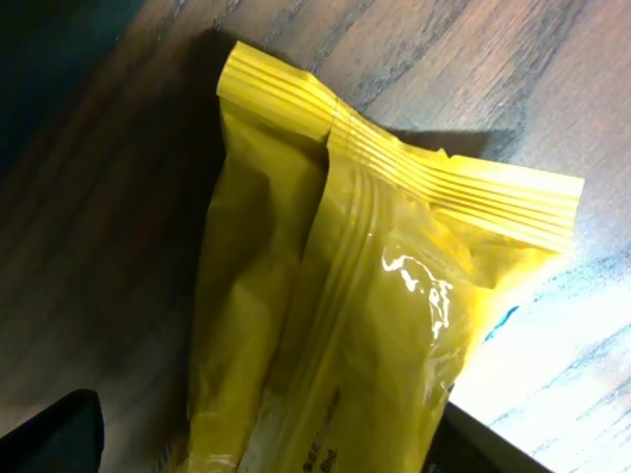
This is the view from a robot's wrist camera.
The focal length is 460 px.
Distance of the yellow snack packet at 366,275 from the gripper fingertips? 4.6 cm
